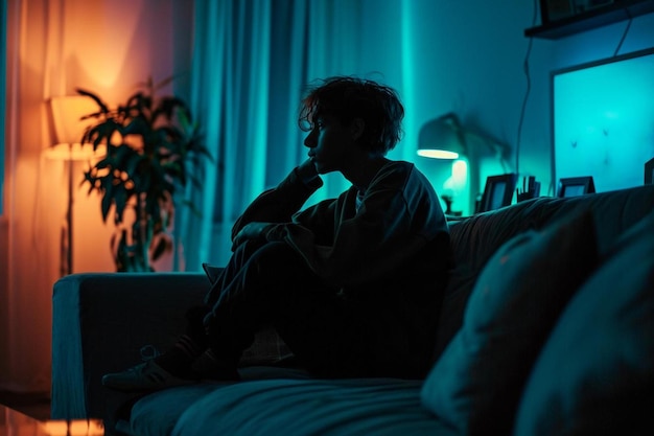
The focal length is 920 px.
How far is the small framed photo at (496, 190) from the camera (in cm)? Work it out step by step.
Opposite edges: (476, 212), (515, 174)
Real size ≈ 20.7 cm
Size in pixels = √((515 − 476)² + (212 − 174)²) = 54 px
Distance = focal length × real size / size in pixels = 920 × 20.7 / 54 = 352.7 cm
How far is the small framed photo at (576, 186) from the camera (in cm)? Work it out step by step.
Opposite edges: (558, 189), (594, 185)
Real size ≈ 12.6 cm
Size in pixels = √((594 − 558)² + (189 − 185)²) = 36 px
Distance = focal length × real size / size in pixels = 920 × 12.6 / 36 = 322.0 cm
